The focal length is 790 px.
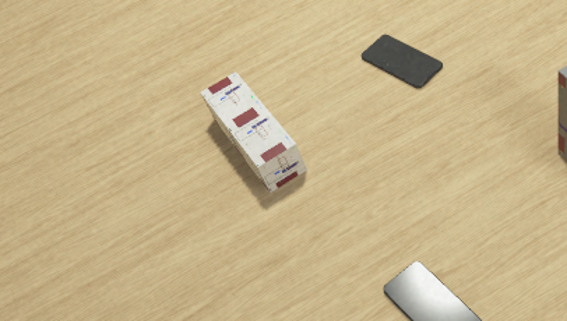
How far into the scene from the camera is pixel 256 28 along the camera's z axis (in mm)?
1552

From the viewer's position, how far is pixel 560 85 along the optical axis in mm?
1058

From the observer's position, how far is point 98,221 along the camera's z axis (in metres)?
1.350

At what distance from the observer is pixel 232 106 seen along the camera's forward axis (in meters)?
1.334

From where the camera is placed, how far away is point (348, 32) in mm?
1476

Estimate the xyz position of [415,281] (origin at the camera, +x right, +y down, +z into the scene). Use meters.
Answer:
(0.186, 0.171, 1.099)

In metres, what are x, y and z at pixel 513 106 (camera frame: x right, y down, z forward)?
(0.374, -0.090, 1.259)

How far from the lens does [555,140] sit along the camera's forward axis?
3.918 ft

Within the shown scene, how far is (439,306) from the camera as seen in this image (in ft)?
3.490

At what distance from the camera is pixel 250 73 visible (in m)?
1.477
